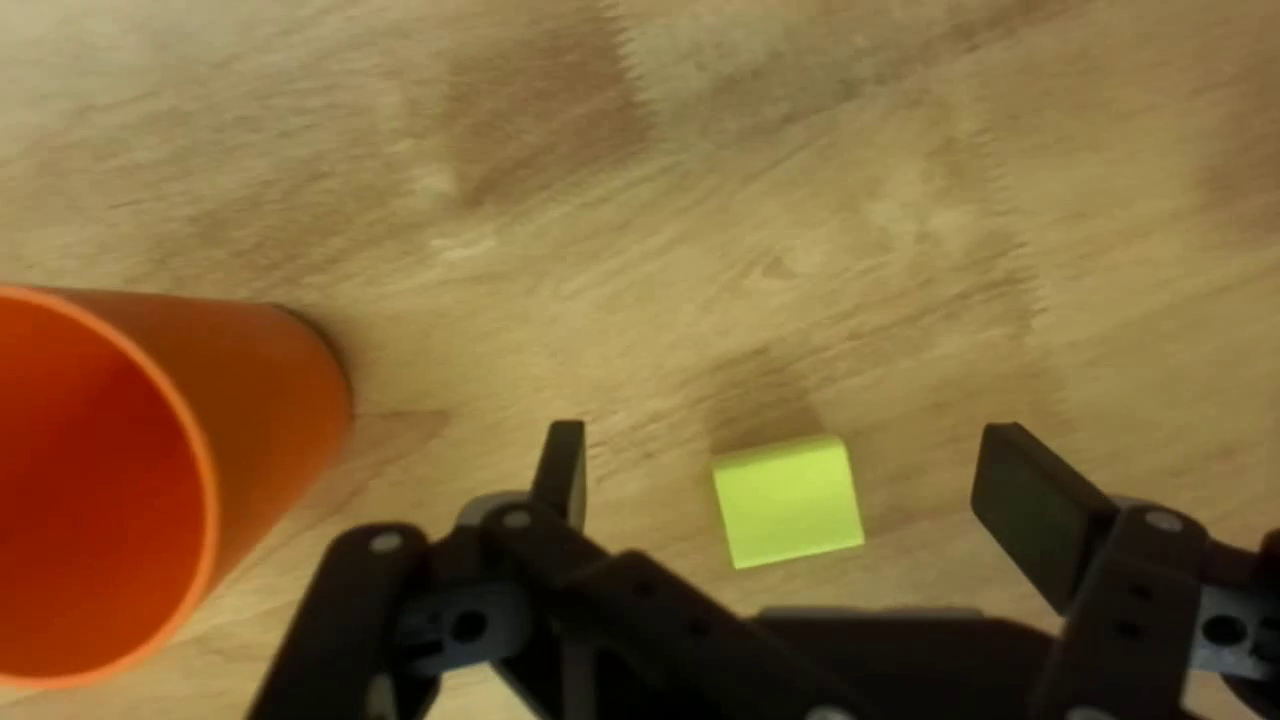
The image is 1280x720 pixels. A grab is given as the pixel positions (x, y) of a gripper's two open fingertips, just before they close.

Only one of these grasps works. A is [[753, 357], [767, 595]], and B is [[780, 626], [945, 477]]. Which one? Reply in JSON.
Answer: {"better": "A", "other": "slips"}

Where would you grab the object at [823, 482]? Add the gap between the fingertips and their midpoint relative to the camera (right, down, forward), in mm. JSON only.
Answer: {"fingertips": [[677, 498], [875, 457]], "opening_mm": 56, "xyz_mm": [37, 32, 207]}

